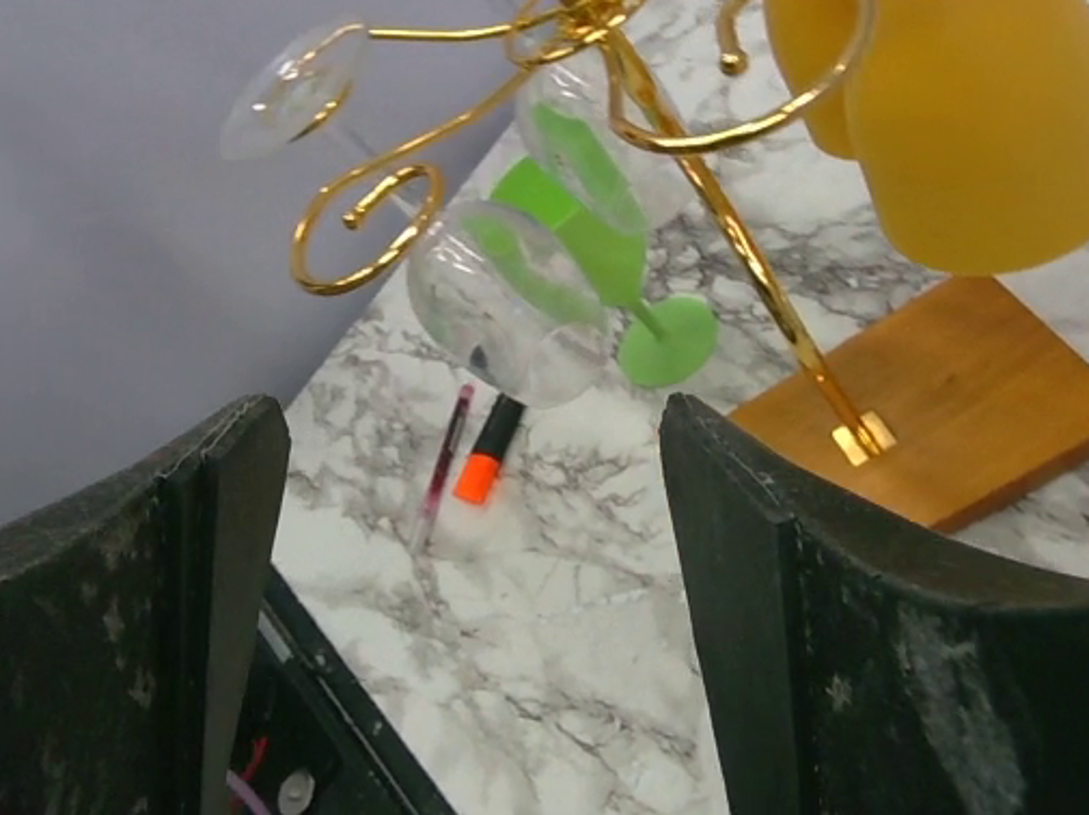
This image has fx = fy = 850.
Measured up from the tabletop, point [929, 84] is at 9.8 inches.
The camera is 17.2 inches above the tabletop.
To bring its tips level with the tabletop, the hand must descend 13.4 inches.
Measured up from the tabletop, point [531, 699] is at 0.0 inches.
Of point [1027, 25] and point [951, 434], point [951, 434] is lower.
